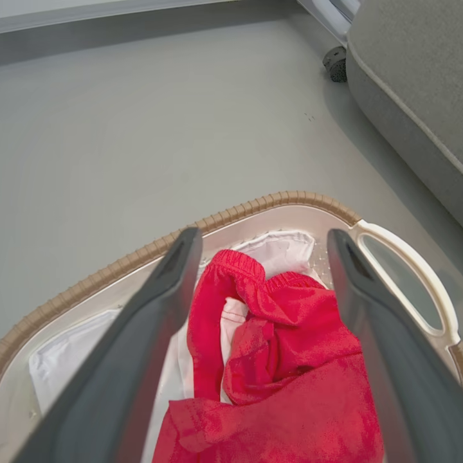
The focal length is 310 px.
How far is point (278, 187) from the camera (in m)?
0.453
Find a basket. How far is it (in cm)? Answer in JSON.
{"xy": [101, 279], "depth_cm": 20.6}
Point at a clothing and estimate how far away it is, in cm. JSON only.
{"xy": [288, 361], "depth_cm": 23.9}
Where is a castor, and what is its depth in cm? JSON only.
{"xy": [335, 65], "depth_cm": 56.5}
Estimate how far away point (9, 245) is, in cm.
34.5
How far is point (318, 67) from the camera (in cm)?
60.0
